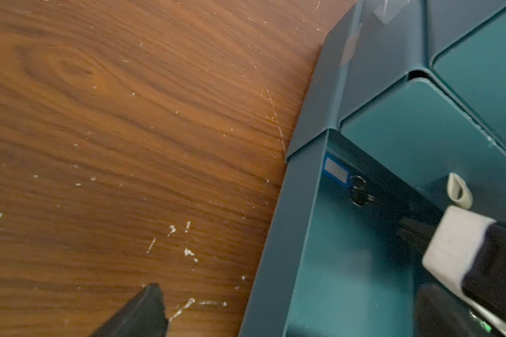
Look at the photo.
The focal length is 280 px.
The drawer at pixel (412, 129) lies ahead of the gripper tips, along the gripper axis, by 4.1 inches.
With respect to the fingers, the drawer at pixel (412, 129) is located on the right.
